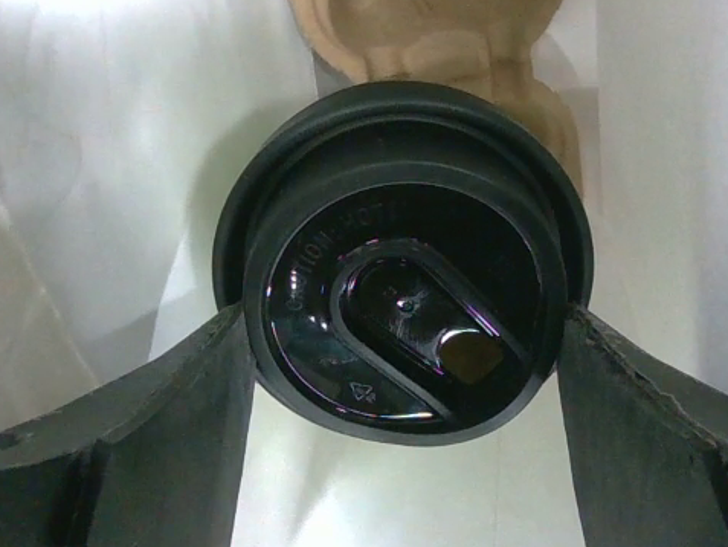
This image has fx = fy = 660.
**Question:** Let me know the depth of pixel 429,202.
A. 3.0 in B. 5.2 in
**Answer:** B. 5.2 in

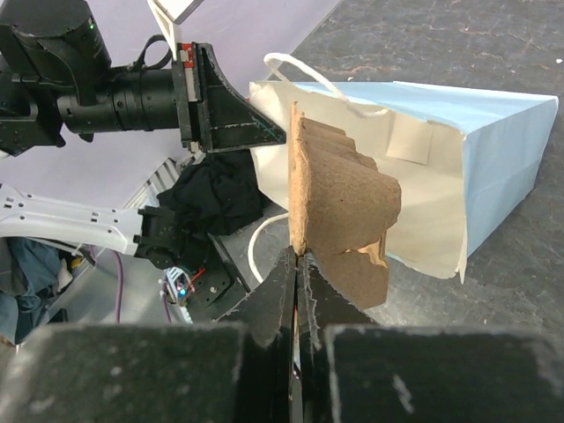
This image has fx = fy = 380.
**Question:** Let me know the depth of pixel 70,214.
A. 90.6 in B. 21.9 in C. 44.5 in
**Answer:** B. 21.9 in

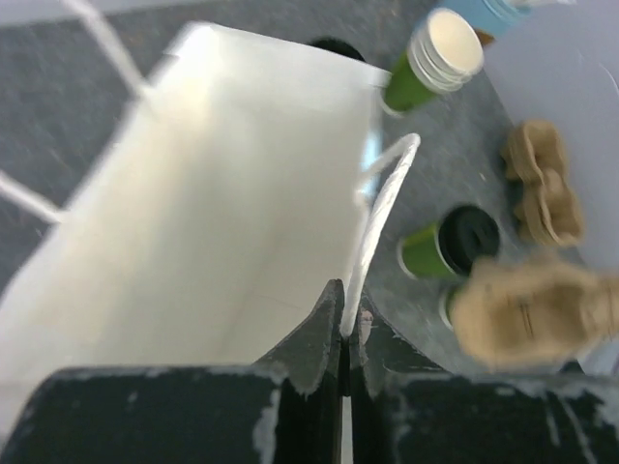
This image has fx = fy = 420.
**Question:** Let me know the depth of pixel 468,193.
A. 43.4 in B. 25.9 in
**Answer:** B. 25.9 in

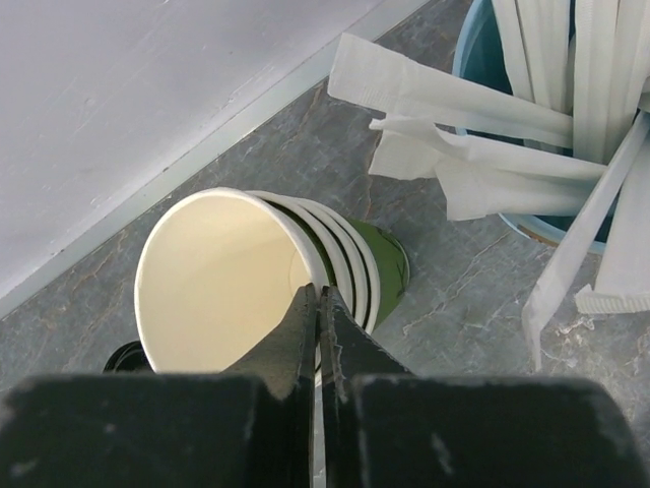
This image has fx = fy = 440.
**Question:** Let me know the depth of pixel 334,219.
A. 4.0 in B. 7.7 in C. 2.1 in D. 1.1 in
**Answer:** B. 7.7 in

